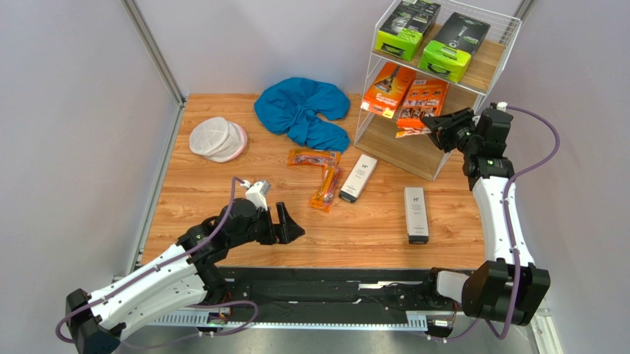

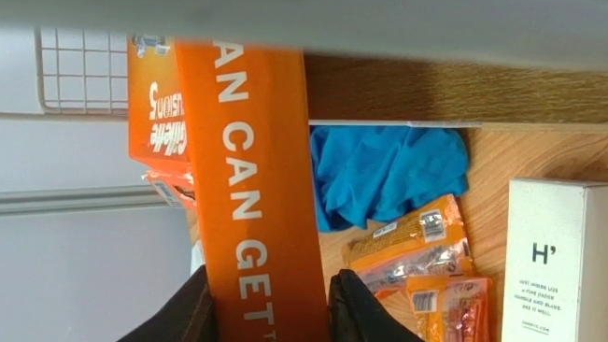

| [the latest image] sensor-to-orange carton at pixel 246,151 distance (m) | 0.113 |
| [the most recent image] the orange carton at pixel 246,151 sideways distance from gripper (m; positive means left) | 0.005 |
